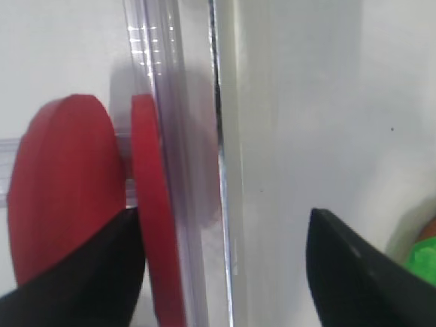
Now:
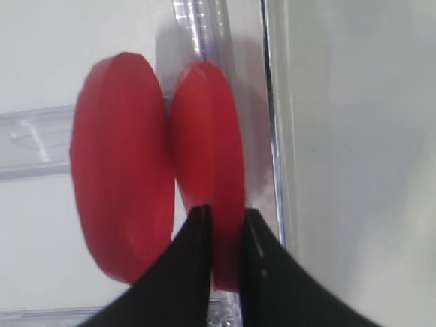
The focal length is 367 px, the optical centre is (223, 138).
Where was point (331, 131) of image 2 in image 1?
[278, 171]
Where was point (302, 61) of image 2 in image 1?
[252, 102]
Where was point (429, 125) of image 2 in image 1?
[367, 169]
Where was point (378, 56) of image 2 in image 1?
[322, 103]
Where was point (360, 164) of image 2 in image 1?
[305, 203]
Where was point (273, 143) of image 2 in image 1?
[222, 179]
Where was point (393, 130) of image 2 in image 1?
[335, 172]
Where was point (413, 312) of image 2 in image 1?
out of view
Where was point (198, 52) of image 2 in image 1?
[152, 90]
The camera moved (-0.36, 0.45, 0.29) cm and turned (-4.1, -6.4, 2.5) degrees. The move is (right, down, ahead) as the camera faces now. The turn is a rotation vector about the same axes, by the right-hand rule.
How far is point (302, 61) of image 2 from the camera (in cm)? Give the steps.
In image 1: (252, 102)
Lens distortion: small
Without the rotation = (252, 102) rotated by (4.1, 6.4, -2.5) degrees = (292, 72)
Disparity in y = 72 - 61 = 11 px
Pixels from centre = 72 - 138 = -66 px
Depth = (focal length × move down - pixels from centre × move ahead) / disparity = (367 × 0.45 - (-66) × 0.29) / 11 = (165.15 - (-19.14)) / 11 = 184.29 / 11 = 16.8 cm
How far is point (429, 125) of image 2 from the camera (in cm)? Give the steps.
In image 1: (367, 169)
Lens distortion: small
Without the rotation = (367, 169) rotated by (4.1, 6.4, -2.5) degrees = (417, 136)
Disparity in x = 417 - 429 = -12 px
Pixels from centre = 417 - 223 = 194 px
Depth = (focal length × move right - pixels from centre × move ahead) / disparity = (367 × (-0.36) - 194 × 0.29) / (-12) = (-132.12 - 56.26) / (-12) = -188.38 / (-12) = 15.7 cm
